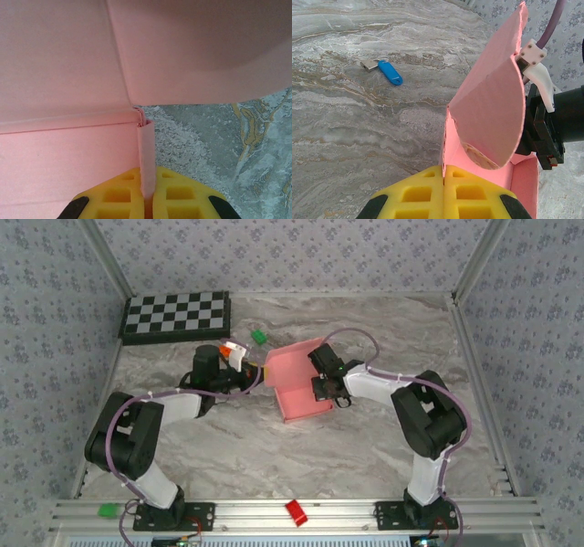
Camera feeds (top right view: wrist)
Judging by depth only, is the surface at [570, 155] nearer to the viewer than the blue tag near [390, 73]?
no
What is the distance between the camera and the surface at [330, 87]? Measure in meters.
approx. 0.217 m
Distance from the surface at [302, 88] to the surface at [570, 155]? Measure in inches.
approx. 18.9 in
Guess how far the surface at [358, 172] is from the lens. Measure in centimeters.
approx. 17.7 cm
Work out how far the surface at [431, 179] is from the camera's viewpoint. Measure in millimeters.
approx. 75 mm
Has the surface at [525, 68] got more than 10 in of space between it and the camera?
no
